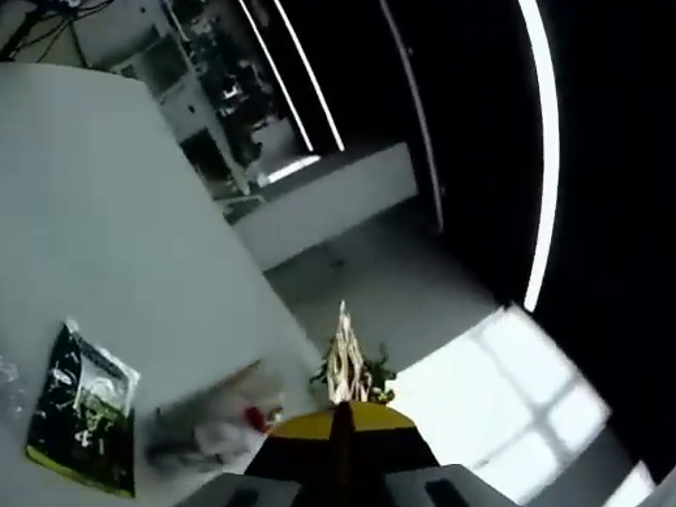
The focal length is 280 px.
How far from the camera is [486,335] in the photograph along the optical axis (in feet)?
7.977

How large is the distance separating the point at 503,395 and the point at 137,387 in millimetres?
2637

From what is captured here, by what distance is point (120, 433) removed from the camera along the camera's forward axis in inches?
6.48

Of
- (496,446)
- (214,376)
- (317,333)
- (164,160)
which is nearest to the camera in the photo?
(214,376)

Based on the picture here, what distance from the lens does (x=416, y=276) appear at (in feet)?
10.746

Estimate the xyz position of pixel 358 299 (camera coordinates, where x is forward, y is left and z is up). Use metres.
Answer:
(3.266, -0.250, -0.543)

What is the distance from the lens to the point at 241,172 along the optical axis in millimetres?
2830

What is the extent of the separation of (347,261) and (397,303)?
0.998 m

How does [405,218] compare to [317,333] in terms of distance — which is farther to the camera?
[405,218]

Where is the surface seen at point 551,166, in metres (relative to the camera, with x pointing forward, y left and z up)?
(1.306, -1.358, 0.591)

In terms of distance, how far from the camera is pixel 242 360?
0.587m

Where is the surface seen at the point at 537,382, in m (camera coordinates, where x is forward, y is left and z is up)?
(1.832, -1.849, -1.131)

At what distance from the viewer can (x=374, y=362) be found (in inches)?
42.18

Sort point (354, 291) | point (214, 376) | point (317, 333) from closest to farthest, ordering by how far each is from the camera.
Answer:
point (214, 376), point (317, 333), point (354, 291)

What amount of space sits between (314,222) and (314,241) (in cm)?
26.1

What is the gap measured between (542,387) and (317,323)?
2.569m

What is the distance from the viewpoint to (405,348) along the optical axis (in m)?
2.650

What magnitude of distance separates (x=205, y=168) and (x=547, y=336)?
430.3 cm

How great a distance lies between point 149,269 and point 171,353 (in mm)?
157

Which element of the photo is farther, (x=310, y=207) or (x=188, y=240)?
(x=310, y=207)

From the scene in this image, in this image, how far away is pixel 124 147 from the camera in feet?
1.478

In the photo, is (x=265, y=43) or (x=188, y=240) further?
(x=265, y=43)

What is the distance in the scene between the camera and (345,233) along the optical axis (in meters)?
4.185
